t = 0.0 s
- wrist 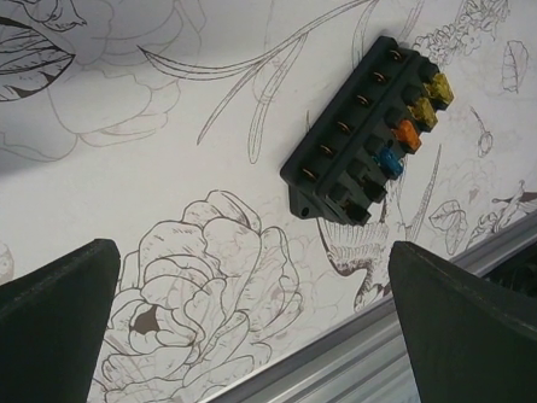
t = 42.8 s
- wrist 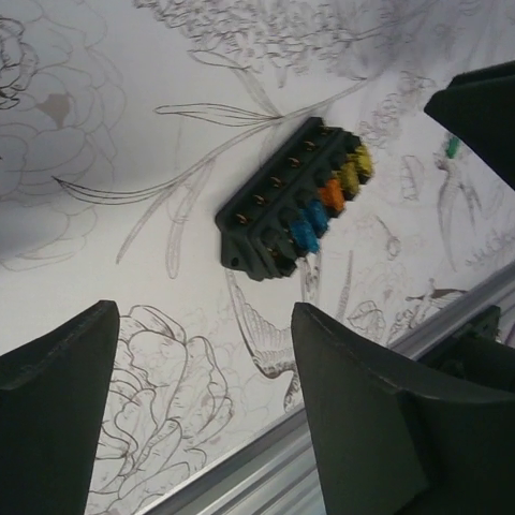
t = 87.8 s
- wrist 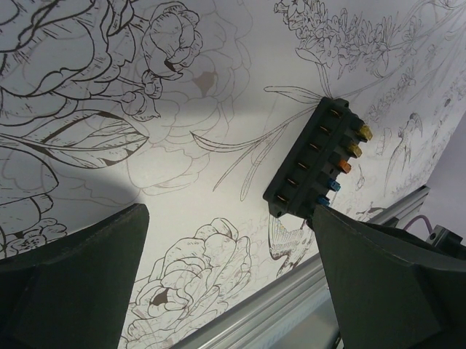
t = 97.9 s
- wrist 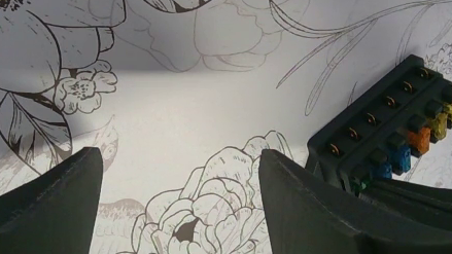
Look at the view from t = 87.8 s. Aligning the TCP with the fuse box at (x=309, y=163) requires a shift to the right.
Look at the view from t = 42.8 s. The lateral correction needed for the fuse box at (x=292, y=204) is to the right.
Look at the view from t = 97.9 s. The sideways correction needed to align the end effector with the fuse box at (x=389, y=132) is 12.5 cm right.
